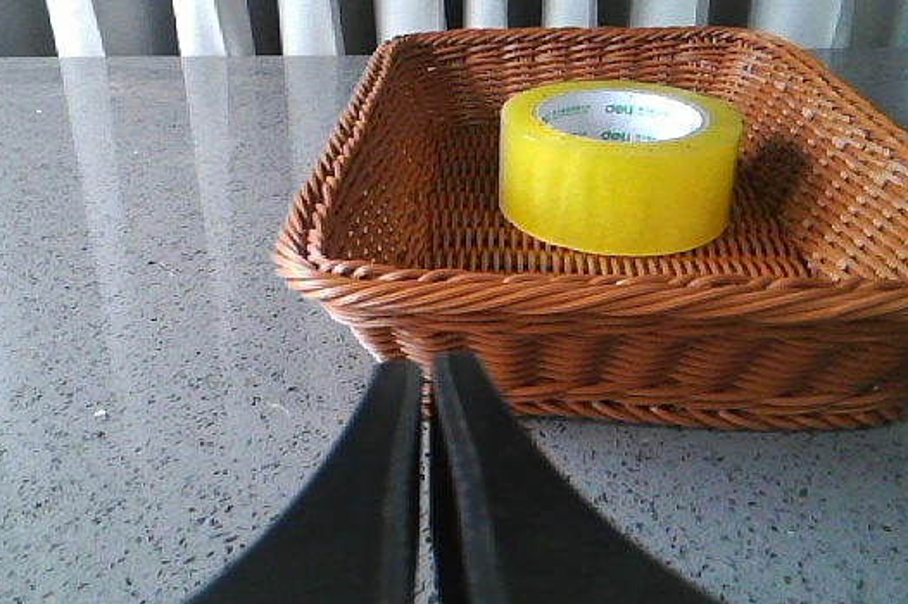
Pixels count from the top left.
[request] From what you can see on screen, is the tape up or down from the brown basket near [767, 346]?
[reply] Up
[request] If the robot picked up the brown basket near [767, 346], which horizontal direction would it need to carry it to reach the tape?
[reply] Left
[request] Is the tape narrow enough for the robot's fingers, which open to 4.5 centimetres? Answer yes or no.
[reply] No
